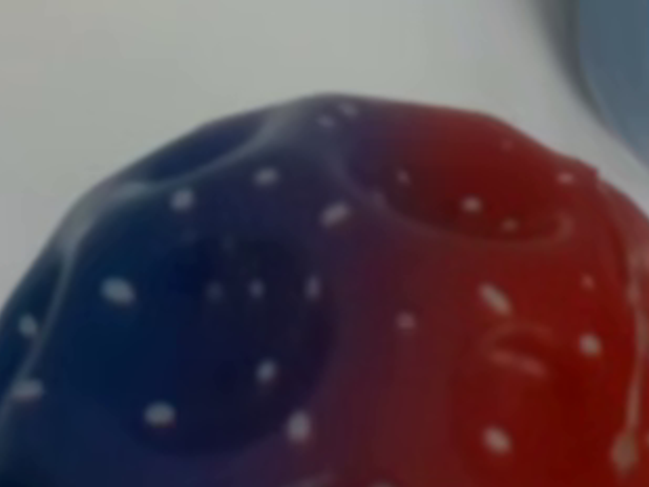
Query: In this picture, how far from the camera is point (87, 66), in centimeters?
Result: About 26 centimeters
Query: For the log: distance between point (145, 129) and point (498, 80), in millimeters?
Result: About 79 millimeters
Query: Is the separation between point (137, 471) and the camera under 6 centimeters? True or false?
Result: False
